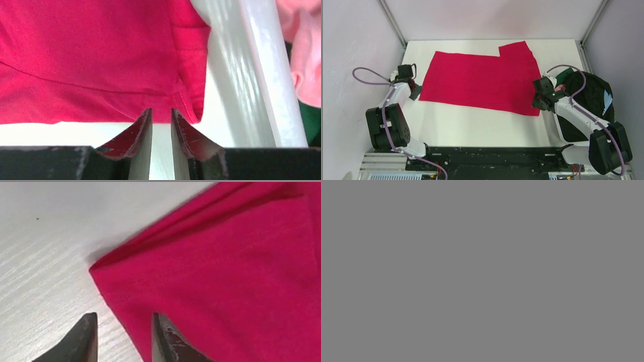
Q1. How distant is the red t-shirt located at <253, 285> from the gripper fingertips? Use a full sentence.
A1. The distance from the fingertips to the red t-shirt located at <253, 285> is 10.8 cm.

